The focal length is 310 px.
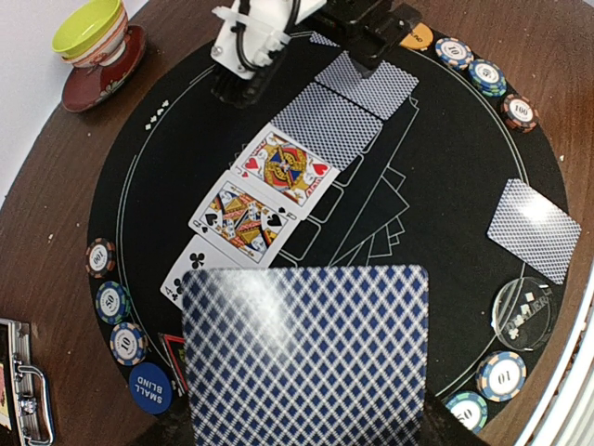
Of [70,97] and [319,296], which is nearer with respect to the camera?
[319,296]

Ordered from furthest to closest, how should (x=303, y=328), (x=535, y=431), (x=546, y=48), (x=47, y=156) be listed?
(x=47, y=156)
(x=546, y=48)
(x=535, y=431)
(x=303, y=328)

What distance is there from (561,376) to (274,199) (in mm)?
300

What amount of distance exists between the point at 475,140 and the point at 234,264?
239mm

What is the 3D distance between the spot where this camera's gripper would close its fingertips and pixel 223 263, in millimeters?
176

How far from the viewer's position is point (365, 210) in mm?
246

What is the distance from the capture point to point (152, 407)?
22.7 cm

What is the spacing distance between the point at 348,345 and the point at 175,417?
0.157 ft

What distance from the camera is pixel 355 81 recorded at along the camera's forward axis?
276 mm

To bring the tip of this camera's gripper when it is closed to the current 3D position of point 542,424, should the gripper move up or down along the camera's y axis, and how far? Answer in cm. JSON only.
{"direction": "down", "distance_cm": 11.3}

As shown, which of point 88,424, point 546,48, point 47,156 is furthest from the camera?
point 47,156

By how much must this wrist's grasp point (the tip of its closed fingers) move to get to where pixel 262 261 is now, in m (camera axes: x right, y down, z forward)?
(-0.035, -0.029, 0.155)

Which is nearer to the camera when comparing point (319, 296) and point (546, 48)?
point (319, 296)

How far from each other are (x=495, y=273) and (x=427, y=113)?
0.153 meters

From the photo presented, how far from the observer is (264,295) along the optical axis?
70 mm

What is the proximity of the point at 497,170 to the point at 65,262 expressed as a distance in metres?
0.456

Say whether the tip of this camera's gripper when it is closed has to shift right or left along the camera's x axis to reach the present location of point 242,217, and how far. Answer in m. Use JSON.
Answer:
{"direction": "left", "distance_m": 0.053}

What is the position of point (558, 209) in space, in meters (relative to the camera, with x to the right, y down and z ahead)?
(0.227, -0.020, 0.216)

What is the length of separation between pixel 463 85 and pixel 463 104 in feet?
0.085

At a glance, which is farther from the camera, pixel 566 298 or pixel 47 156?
pixel 47 156

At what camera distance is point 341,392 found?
6.7 centimetres

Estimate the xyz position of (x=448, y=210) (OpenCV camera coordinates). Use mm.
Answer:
(117, -18, 236)

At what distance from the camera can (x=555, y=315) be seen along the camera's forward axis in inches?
7.87

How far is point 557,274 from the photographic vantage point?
206 mm

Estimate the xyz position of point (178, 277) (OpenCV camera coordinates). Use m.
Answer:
(-0.110, 0.039, 0.255)

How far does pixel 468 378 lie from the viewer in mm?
202

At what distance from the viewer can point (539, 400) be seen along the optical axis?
187 millimetres
